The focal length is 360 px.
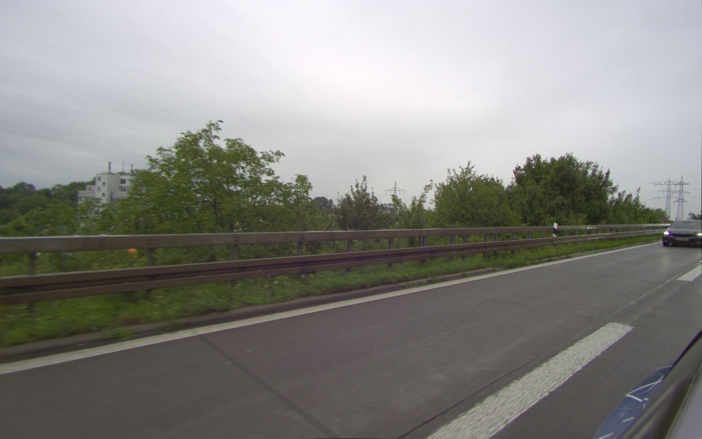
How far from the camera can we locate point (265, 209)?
1075 cm

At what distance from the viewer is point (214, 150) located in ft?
35.0

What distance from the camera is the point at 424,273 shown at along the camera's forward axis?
853 cm

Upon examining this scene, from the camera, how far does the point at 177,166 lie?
396 inches

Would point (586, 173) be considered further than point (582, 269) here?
Yes

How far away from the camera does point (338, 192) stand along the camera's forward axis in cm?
2081

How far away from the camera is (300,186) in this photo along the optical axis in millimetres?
13093

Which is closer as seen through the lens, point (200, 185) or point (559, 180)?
point (200, 185)

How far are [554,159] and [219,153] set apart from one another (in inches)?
1306

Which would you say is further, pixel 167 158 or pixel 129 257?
pixel 167 158

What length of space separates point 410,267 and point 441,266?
1044 mm

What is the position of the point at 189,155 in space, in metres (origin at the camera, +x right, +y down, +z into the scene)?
(-4.72, -1.74, 10.94)

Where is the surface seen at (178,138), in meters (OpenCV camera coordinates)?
(-4.58, -2.02, 9.92)

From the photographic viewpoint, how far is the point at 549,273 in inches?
378

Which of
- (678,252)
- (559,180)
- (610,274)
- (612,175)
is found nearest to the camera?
(610,274)

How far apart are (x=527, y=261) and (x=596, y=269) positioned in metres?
1.87

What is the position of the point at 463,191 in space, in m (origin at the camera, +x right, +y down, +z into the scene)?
(6.72, -1.29, 20.83)

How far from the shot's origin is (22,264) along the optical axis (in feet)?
25.9

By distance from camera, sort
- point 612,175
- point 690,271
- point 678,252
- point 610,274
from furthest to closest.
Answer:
point 612,175 → point 678,252 → point 690,271 → point 610,274

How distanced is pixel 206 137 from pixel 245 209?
233 centimetres

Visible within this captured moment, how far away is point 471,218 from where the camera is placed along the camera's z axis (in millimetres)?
21735

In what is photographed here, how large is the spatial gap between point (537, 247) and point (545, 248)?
0.86m

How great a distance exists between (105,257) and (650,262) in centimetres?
1610
